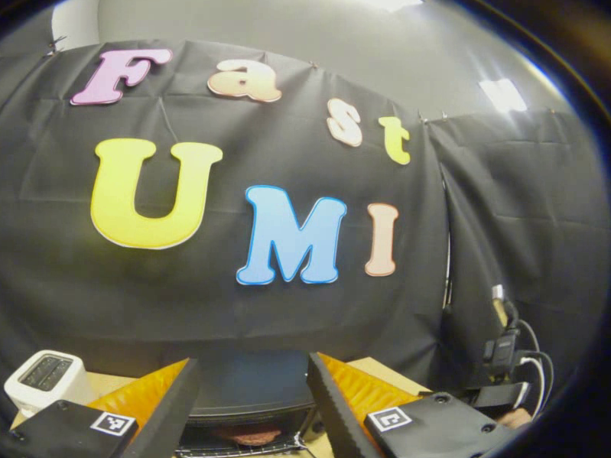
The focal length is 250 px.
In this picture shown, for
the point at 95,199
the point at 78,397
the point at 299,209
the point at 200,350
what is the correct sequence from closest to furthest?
1. the point at 78,397
2. the point at 95,199
3. the point at 200,350
4. the point at 299,209

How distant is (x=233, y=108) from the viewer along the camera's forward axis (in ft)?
2.142

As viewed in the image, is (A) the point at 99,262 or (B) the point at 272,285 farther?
(B) the point at 272,285

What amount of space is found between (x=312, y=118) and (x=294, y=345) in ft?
2.870

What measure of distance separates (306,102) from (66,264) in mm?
964

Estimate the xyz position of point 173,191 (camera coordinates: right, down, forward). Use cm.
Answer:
(-33.3, -11.9, 56.0)

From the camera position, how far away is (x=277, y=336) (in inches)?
27.09

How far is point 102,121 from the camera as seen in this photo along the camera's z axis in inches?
17.77

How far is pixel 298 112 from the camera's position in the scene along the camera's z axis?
2.516 ft

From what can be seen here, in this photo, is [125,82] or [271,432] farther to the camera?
[125,82]

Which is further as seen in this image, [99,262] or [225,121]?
[225,121]

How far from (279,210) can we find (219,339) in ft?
1.519

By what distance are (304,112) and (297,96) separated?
82 millimetres

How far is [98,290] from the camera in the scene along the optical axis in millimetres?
437

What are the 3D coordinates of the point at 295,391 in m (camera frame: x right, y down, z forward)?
(0.002, 0.342, 0.367)

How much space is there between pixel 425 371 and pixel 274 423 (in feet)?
3.000

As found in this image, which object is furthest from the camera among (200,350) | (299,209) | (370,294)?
(370,294)

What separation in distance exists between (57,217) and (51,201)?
59mm

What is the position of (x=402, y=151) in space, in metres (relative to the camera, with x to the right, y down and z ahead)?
(0.480, -0.420, 1.053)

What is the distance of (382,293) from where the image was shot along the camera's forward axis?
0.927 metres

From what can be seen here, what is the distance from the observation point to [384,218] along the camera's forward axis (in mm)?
937

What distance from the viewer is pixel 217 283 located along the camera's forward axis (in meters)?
0.606

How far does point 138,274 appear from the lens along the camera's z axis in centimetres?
49.8
